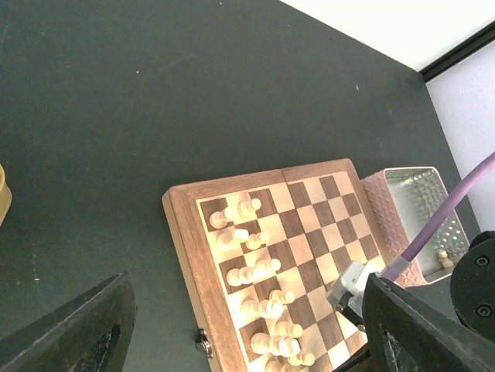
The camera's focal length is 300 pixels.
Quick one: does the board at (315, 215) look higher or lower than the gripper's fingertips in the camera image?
higher
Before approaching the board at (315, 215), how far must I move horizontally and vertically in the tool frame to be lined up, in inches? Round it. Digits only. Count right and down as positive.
(3, 5)
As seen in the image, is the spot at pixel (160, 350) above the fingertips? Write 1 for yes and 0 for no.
0
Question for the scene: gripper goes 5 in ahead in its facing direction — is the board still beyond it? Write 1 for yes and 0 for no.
1
